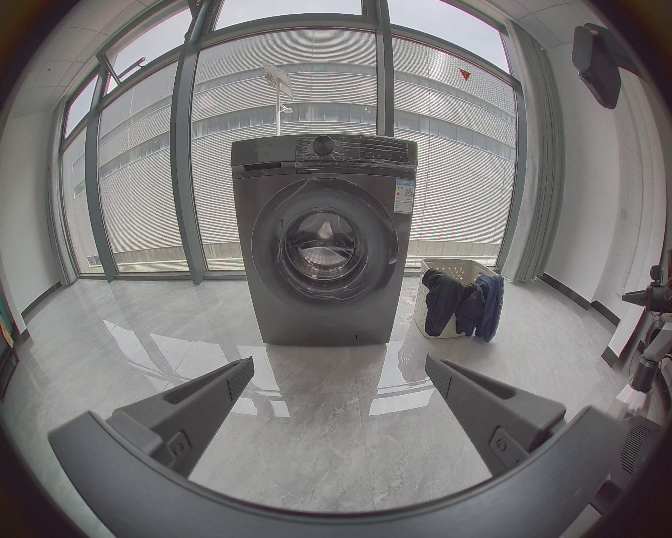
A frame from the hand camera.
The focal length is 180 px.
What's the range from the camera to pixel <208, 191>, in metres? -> Roughly 1.168 m from the viewpoint.
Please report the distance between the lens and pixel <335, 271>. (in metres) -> Somewhere near 0.657 m.
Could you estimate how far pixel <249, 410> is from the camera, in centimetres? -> Somewhere near 50.4 cm.
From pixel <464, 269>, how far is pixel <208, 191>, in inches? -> About 72.7 in, straight-line.
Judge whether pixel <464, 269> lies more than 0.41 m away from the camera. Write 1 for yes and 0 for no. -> 1
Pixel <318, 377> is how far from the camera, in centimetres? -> It's roughly 66.2 cm from the lens.
